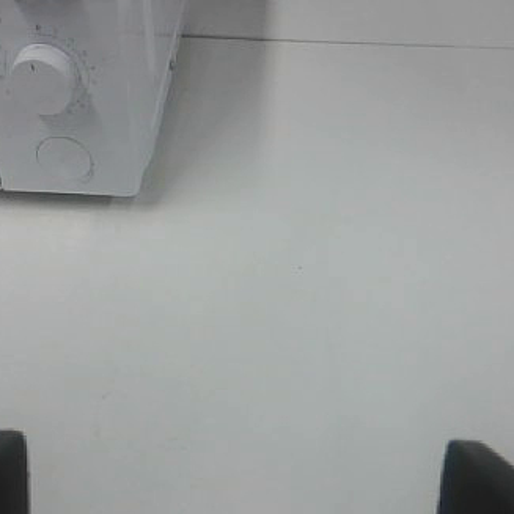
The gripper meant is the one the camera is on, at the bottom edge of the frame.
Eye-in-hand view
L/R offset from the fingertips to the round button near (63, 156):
10.5 cm to the left.
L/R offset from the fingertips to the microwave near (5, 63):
12.8 cm to the left.
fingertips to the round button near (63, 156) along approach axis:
40.2 cm.
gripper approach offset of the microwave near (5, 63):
37.6 cm.
